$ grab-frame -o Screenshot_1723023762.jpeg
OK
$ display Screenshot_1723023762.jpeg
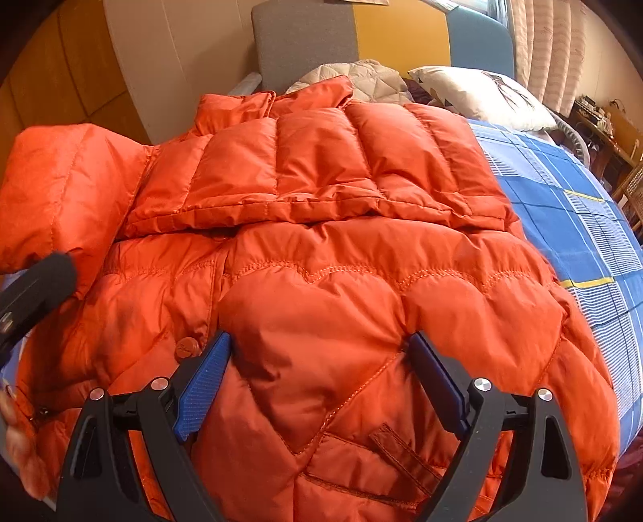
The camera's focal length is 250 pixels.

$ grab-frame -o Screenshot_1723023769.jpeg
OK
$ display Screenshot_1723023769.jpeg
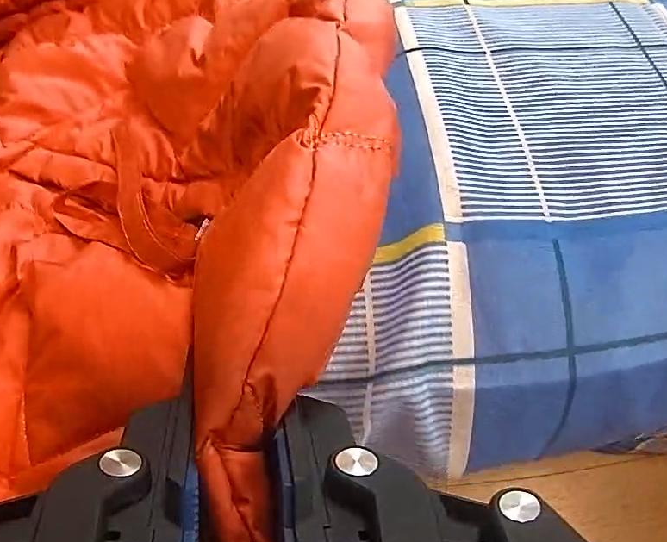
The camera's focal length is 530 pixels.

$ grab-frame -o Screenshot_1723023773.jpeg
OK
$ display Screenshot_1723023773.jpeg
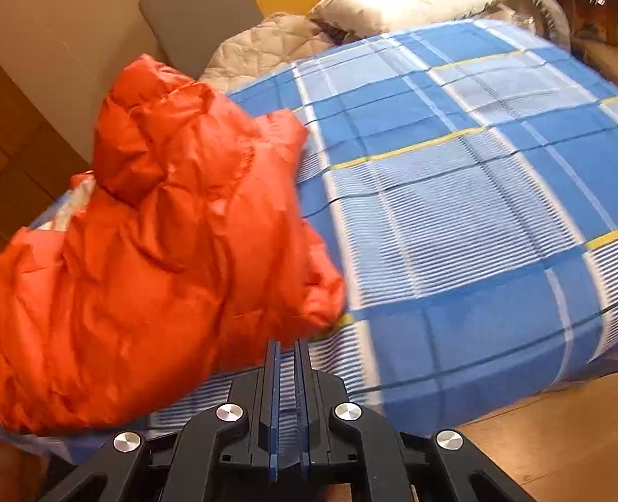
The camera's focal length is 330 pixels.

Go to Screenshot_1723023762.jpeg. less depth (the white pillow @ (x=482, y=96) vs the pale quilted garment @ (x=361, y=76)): the white pillow
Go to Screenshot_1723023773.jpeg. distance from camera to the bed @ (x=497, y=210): 22 centimeters
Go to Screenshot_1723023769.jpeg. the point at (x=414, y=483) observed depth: 8 centimeters
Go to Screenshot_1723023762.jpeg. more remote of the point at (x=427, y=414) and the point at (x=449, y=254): the point at (x=449, y=254)
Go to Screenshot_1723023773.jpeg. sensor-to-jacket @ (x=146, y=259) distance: 17 centimeters
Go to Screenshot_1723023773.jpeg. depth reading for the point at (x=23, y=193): 110 centimeters
